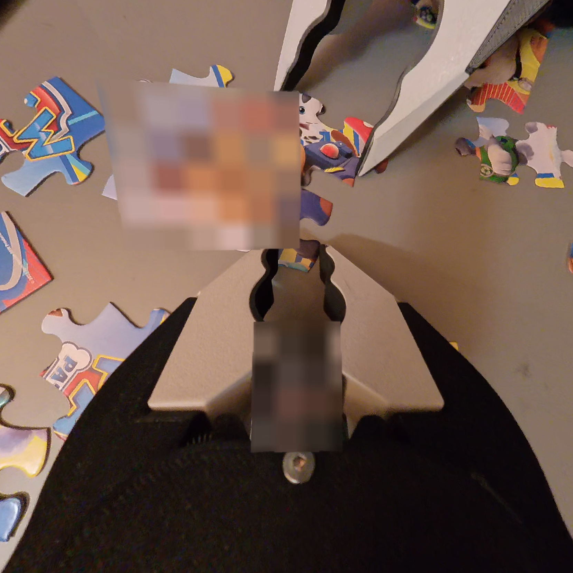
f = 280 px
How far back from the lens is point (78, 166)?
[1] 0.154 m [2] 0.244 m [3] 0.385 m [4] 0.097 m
[1] 0.154 m
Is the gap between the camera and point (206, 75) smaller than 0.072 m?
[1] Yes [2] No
[2] No
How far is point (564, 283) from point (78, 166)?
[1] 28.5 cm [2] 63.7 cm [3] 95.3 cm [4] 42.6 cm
[1] 28.5 cm
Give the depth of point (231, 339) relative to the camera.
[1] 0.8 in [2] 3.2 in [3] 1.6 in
[2] 3.2 in
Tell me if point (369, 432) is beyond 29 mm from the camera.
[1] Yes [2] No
[1] Yes
